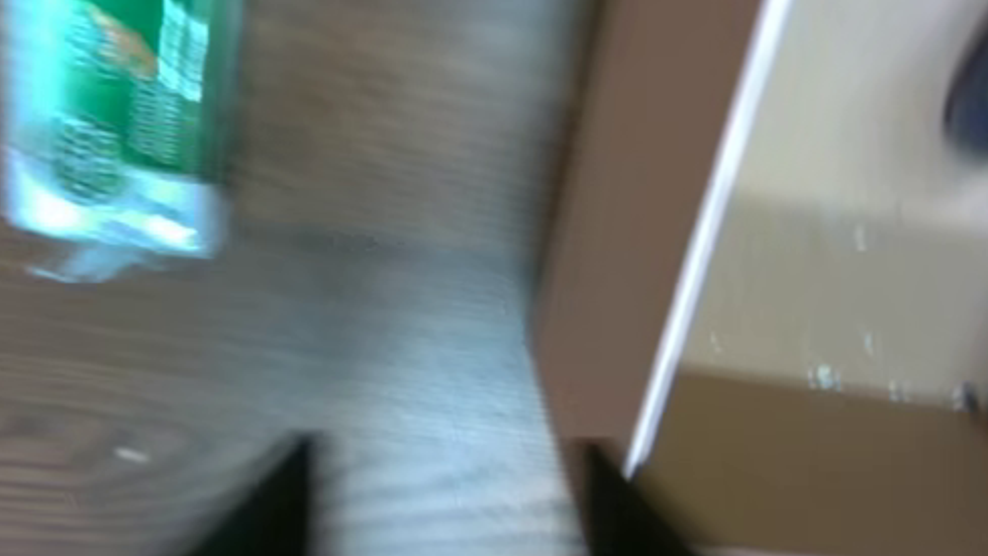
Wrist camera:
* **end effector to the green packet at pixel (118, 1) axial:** 107 millimeters
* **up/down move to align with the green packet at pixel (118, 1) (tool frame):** Up: 51 millimeters
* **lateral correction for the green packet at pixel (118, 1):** Left
